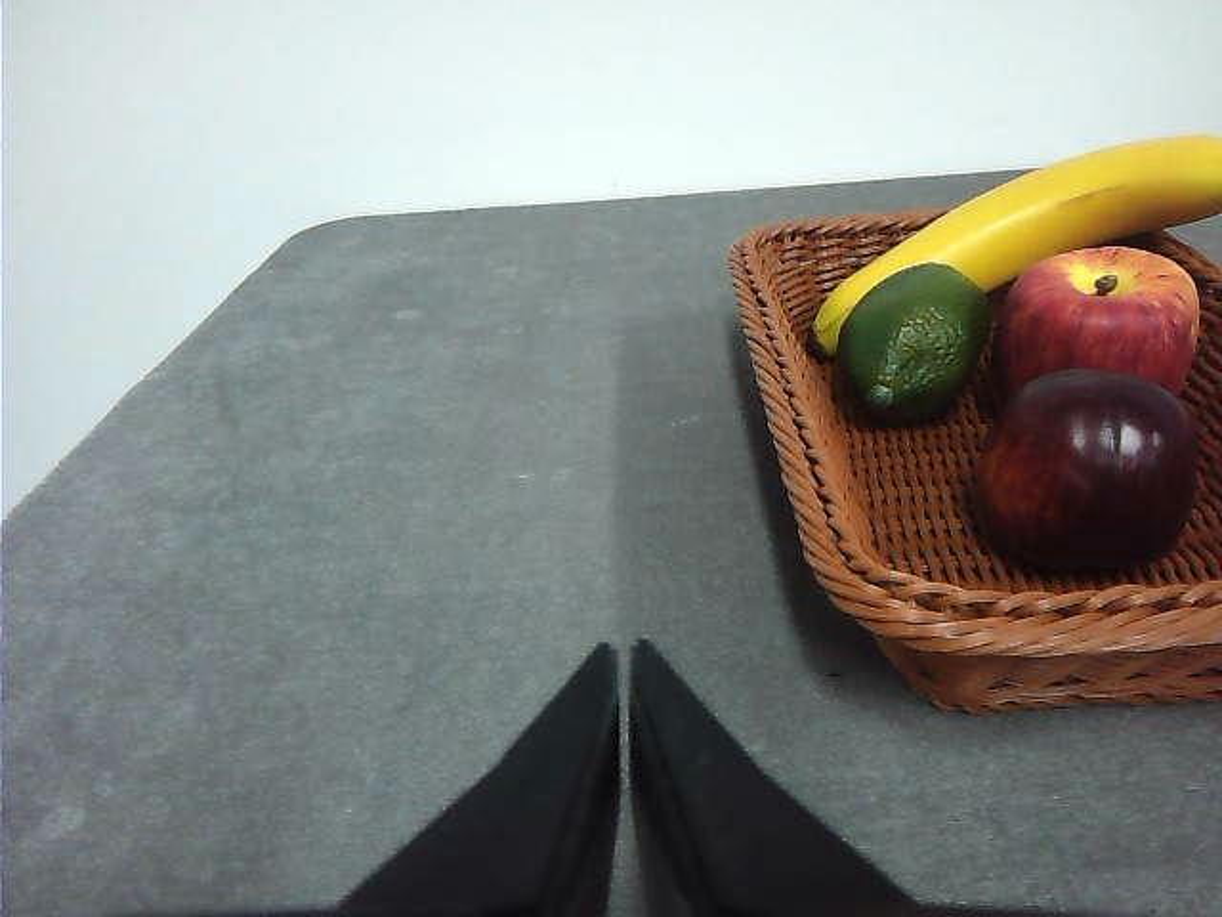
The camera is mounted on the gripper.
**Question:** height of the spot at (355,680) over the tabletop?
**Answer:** 0 centimeters

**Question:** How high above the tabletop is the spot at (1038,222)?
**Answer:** 7 centimeters

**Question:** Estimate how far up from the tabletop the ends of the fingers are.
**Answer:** 11 centimeters

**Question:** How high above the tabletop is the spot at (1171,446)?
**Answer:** 6 centimeters

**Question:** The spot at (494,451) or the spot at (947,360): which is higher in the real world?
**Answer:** The spot at (947,360)

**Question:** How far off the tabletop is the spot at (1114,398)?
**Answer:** 7 centimeters

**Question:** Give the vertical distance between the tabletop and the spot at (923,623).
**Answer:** 6 centimeters

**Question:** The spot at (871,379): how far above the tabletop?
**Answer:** 4 centimeters

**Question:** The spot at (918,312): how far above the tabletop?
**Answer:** 6 centimeters

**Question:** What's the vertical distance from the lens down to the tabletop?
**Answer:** 21 centimeters

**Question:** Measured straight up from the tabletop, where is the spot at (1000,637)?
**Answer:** 6 centimeters

